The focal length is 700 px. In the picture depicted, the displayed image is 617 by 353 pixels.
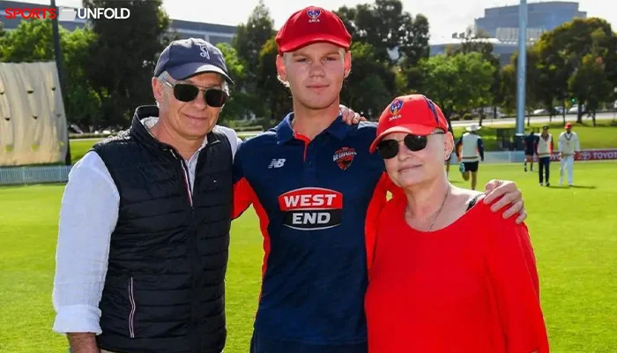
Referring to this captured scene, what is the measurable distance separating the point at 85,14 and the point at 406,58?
31.4 meters

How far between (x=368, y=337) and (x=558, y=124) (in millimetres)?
72058

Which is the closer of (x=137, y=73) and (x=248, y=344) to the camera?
(x=248, y=344)

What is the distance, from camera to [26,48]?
50344 millimetres

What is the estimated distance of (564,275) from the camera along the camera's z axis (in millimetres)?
9734

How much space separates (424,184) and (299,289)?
2.78 feet

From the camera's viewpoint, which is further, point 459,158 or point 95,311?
point 459,158

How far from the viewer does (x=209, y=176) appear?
12.4 feet

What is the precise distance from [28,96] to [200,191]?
34363mm

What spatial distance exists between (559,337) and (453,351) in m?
4.38

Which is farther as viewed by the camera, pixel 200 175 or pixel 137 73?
pixel 137 73

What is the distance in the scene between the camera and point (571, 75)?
217ft

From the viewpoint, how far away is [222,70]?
3.82 m

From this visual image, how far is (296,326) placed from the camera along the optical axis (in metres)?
3.55

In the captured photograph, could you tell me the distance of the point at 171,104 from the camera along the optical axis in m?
3.72

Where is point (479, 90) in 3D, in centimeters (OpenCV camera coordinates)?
(1556, -780, 6394)

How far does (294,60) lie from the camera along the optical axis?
385 centimetres

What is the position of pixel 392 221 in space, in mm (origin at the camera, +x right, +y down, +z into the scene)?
(410, 221, 3432)

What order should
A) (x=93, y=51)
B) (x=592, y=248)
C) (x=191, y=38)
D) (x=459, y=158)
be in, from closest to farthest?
(x=191, y=38)
(x=592, y=248)
(x=459, y=158)
(x=93, y=51)

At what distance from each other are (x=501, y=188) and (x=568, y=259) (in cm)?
850

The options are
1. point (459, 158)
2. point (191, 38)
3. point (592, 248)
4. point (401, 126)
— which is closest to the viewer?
point (401, 126)

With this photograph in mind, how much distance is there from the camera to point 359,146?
3789 mm

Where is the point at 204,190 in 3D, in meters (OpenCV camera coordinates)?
(-0.55, 0.07, 3.72)
